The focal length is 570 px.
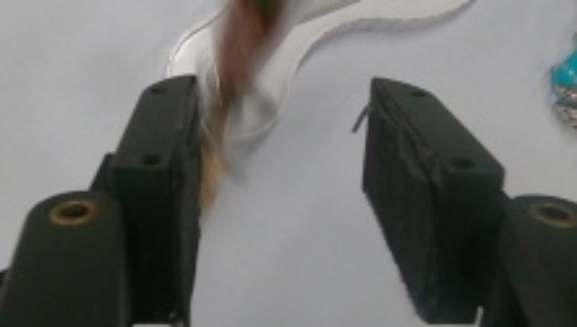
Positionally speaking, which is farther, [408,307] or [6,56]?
[408,307]

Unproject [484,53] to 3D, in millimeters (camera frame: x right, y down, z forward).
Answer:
(106, -60, 315)

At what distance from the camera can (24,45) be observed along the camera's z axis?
0.248 m

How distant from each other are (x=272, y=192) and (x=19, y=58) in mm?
132

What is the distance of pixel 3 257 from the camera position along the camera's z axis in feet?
0.769

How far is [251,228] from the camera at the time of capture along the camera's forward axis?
0.266 meters

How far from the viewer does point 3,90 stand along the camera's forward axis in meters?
0.243

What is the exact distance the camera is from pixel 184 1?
0.271 m

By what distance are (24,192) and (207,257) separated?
0.281 ft

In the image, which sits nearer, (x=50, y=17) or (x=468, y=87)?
(x=50, y=17)

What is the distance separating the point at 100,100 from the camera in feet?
0.833

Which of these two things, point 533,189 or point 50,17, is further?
point 533,189

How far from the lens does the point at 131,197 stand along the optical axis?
3.03 inches

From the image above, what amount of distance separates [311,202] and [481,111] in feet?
0.354

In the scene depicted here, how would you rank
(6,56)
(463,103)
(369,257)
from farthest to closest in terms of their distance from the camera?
(463,103), (369,257), (6,56)

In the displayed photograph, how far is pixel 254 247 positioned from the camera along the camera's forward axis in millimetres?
266

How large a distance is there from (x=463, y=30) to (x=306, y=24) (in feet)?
0.310

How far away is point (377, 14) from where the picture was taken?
28.5 cm

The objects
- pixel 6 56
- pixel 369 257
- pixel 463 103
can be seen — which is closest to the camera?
pixel 6 56

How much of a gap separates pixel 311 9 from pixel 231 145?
0.078 m

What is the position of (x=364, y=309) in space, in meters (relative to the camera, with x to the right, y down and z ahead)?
(0.035, 0.069, 0.276)

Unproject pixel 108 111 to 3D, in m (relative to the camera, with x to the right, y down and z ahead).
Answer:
(-0.083, -0.024, 0.254)

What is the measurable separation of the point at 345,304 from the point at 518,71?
16.0 centimetres
